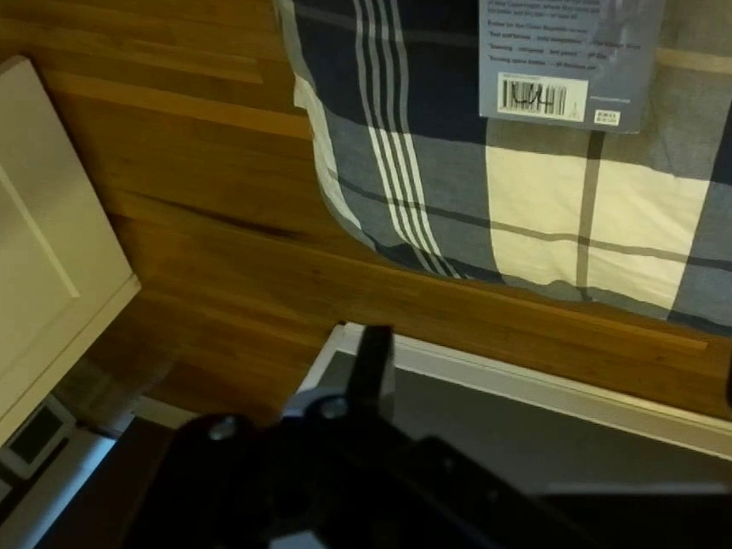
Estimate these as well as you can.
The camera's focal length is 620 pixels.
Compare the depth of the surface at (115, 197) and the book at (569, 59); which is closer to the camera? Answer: The book at (569, 59) is closer.
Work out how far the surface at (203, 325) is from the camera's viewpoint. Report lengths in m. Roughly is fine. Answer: Somewhere near 2.51 m.
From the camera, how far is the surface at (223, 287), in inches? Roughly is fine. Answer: Roughly 88 in.
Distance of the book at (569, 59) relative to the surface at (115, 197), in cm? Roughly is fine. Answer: I'd say 191 cm.
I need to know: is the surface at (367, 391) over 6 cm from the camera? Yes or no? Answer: yes
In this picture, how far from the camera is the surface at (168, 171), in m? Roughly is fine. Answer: About 1.84 m from the camera.
